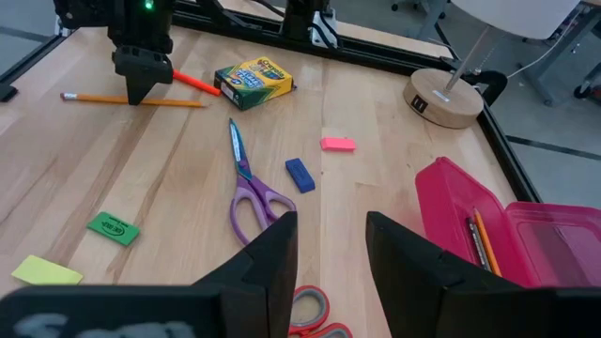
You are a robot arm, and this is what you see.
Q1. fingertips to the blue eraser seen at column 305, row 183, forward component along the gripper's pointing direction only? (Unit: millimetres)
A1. 252 mm

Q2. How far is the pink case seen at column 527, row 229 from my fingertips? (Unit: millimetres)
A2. 407 mm

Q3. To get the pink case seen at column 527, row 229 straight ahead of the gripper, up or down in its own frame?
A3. down

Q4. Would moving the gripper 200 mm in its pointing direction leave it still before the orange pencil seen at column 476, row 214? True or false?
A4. true

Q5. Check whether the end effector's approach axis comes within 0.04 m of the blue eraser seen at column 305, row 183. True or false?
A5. false

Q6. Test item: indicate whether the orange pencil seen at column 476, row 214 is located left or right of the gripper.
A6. right

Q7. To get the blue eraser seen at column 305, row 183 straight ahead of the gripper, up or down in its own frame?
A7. down

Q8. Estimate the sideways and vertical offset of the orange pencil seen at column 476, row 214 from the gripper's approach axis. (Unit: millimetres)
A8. right: 214 mm and down: 133 mm

